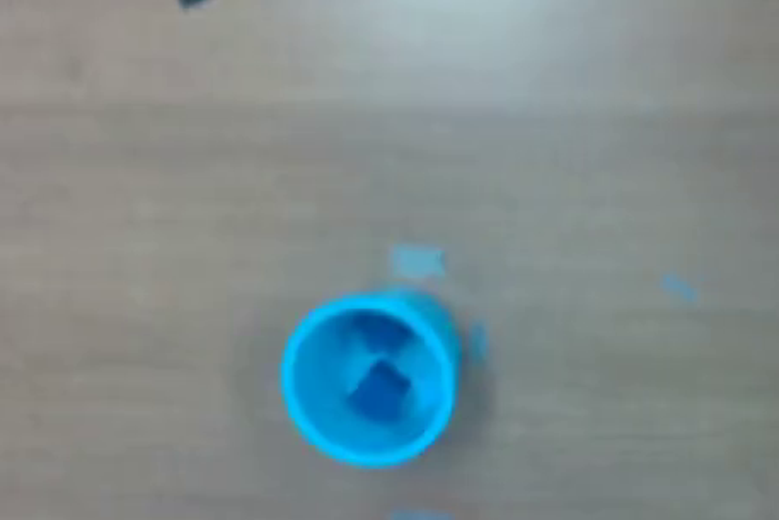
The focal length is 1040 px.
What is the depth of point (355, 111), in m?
0.607
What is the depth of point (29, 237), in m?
0.653
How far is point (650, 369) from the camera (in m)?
0.638
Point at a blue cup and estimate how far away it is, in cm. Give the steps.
Position in the image: (372, 358)
Edges: (282, 378), (457, 378)
Apparent span = 457 - 282 = 175 px
Physical span ≈ 10.2 cm
Depth = focal length × physical span / apparent span = 1040 × 10.2 / 175 = 60.6 cm
